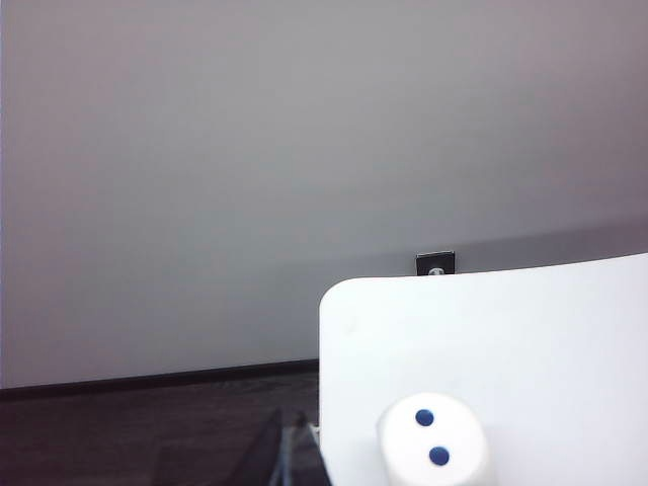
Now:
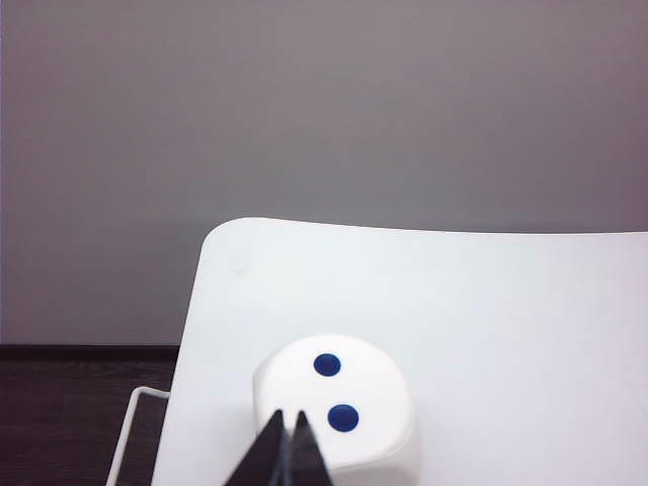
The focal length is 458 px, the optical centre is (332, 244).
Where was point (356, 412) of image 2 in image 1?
[448, 451]
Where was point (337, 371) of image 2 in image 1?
[432, 422]
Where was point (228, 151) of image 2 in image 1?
[321, 203]
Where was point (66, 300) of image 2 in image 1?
[210, 334]
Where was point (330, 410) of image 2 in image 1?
[430, 451]
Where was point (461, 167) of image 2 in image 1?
[532, 182]
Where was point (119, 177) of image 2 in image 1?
[240, 237]
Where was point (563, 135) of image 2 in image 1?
[631, 137]
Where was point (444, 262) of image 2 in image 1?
[515, 302]
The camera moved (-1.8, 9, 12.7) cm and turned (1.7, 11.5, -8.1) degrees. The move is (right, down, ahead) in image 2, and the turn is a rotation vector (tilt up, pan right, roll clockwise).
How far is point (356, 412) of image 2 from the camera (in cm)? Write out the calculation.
In image 1: (448, 451)
Lens distortion: small
With the camera's turn undone = (448, 451) rotated by (-1.7, -11.5, 8.1) degrees = (324, 470)
Parallax in y = 470 − 412 = 58 px
Pixels from centre = 470 − 244 = 226 px
Depth = (focal length × move down − pixels from centre × move ahead) / parallax = (458 × 9 − 226 × 12.7) / 58 = (4122 − 2870.2) / 58 = 1251.8 / 58 = 21.6 cm
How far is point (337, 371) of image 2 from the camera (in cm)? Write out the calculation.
In image 1: (432, 422)
Lens distortion: small
With the camera's turn undone = (432, 422) rotated by (-1.7, -11.5, 8.1) degrees = (313, 440)
Parallax in y = 440 − 371 = 69 px
Pixels from centre = 440 − 244 = 196 px
Depth = (focal length × move down − pixels from centre × move ahead) / parallax = (458 × 9 − 196 × 12.7) / 69 = (4122 − 2489.2) / 69 = 1632.8 / 69 = 23.7 cm
